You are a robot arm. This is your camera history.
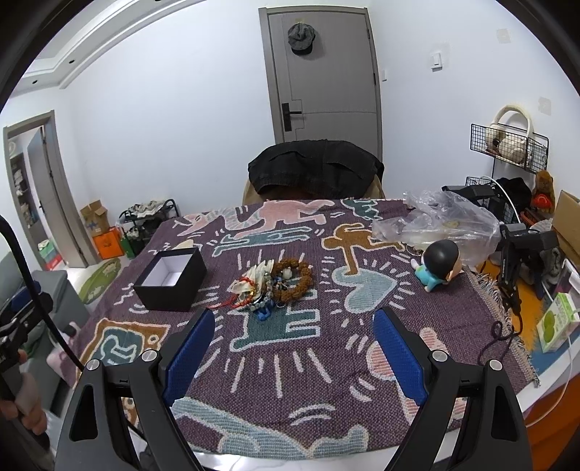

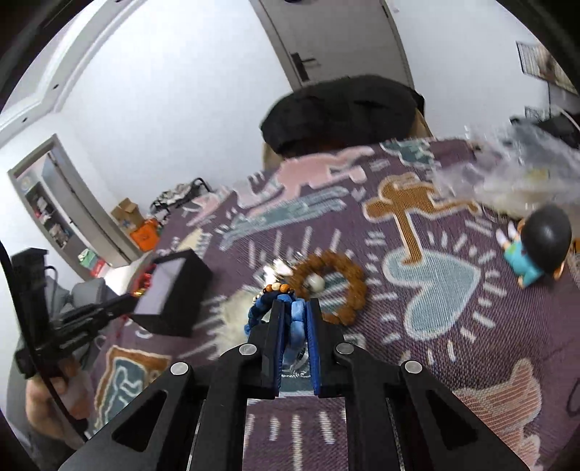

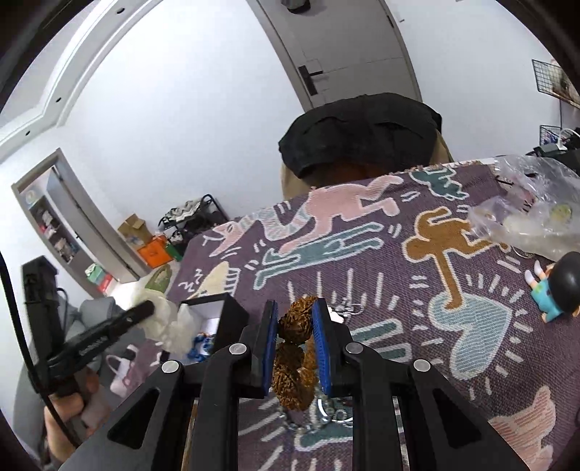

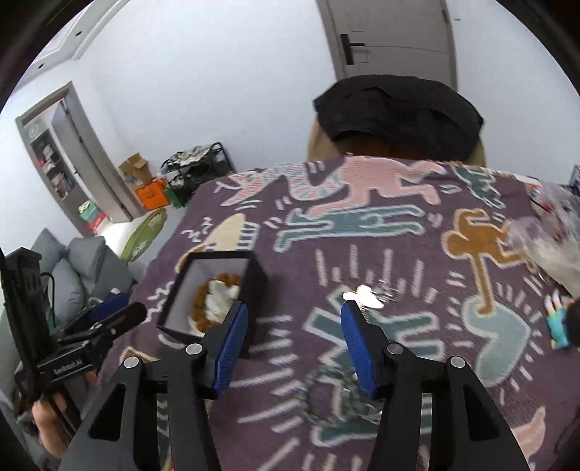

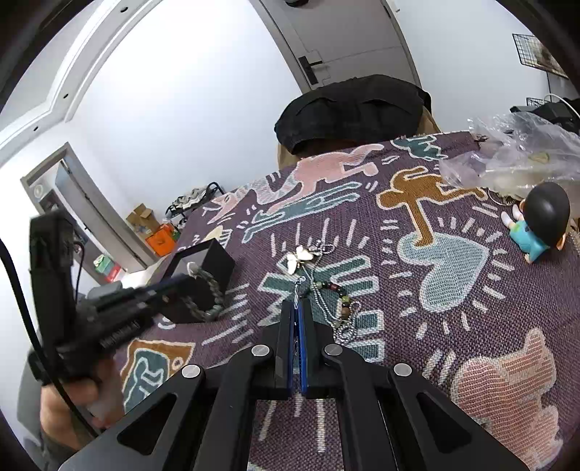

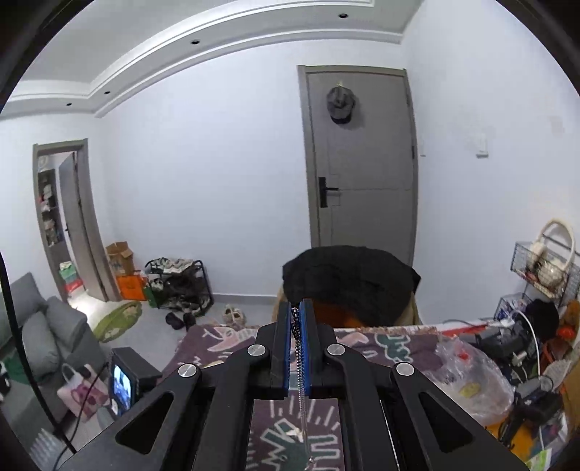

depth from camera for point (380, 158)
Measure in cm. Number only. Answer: 152.4
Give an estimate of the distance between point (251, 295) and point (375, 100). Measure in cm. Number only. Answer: 203.0
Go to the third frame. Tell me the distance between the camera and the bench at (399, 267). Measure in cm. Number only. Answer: 28.7
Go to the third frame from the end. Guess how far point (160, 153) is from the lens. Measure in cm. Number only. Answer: 183.4
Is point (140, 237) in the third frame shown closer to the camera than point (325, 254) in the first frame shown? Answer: no
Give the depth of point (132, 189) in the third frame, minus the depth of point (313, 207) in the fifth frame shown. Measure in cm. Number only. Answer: 146.9
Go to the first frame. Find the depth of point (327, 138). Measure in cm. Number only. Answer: 164.2
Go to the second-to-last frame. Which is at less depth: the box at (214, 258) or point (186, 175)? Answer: box at (214, 258)
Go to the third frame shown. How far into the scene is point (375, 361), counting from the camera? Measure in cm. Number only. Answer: 7.1
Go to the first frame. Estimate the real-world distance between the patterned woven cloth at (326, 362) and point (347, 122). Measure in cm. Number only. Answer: 180.0
